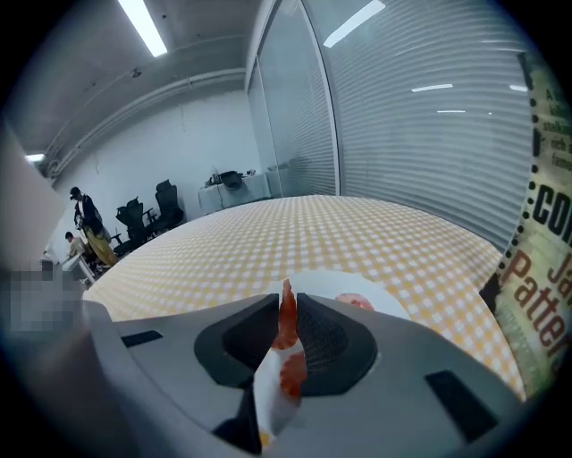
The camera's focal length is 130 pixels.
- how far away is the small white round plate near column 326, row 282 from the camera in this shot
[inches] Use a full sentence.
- The small white round plate near column 326, row 282 lies at roughly 5.6 inches from the camera.
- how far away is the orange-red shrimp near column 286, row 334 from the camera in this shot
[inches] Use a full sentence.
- The orange-red shrimp near column 286, row 334 lies at roughly 3.7 inches from the camera.
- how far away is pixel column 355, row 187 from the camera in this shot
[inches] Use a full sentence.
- Pixel column 355, row 187 lies at roughly 23.4 inches from the camera.
